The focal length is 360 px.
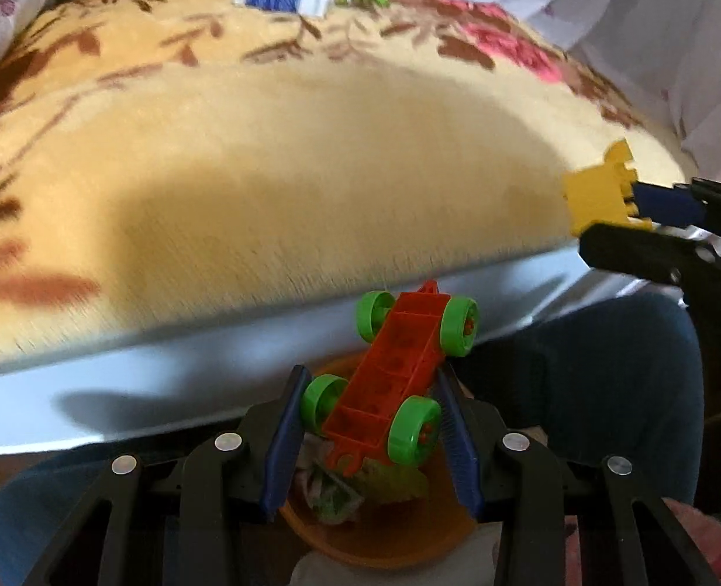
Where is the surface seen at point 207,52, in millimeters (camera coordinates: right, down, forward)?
(-138, -211, 245)

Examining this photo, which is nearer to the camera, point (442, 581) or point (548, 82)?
point (442, 581)

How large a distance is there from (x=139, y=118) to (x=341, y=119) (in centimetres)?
11.6

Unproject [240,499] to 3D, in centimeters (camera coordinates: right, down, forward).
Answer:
(-2.5, 4.3, 6.3)

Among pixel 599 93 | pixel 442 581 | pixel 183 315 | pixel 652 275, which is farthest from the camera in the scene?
pixel 599 93

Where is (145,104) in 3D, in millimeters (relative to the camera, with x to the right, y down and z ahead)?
(-127, -109, 161)

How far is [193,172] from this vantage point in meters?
0.144

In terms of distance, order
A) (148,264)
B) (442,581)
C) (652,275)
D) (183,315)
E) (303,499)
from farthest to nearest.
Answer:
(303,499) > (442,581) > (183,315) > (148,264) > (652,275)

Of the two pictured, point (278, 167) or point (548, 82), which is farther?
point (548, 82)

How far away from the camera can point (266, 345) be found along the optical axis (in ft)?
1.011

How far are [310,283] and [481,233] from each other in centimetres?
10.6

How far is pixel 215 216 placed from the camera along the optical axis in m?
0.143

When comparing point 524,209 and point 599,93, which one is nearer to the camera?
point 524,209

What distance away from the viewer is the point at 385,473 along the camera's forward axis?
422mm

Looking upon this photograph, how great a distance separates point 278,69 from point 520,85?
31.6 centimetres

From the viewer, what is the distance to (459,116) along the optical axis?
0.223 m

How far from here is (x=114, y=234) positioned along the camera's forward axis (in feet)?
0.409

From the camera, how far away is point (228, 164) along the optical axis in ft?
0.499

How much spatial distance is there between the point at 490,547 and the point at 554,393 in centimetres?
19.1

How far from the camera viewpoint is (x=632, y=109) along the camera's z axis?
0.542m

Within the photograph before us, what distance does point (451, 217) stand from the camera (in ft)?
0.628

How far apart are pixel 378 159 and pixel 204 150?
89 millimetres

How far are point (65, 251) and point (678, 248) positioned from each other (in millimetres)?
232
